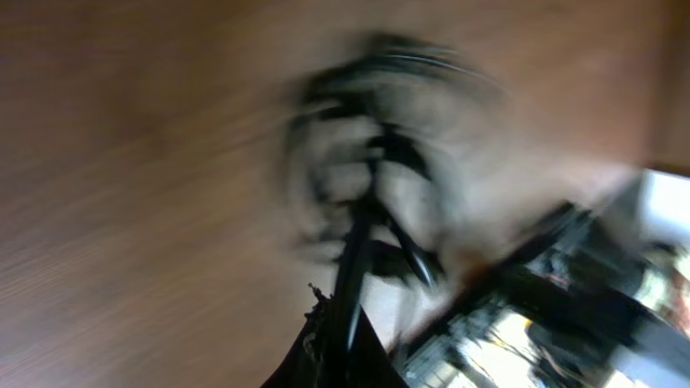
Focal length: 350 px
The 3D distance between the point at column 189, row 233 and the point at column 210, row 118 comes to 8 cm.
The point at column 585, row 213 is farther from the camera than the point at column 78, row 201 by 40 cm.
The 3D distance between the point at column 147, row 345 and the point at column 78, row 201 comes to 12 cm.
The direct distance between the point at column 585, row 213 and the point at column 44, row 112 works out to 73 cm.
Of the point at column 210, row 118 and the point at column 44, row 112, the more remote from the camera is the point at column 210, row 118.
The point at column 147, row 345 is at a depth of 26 cm.
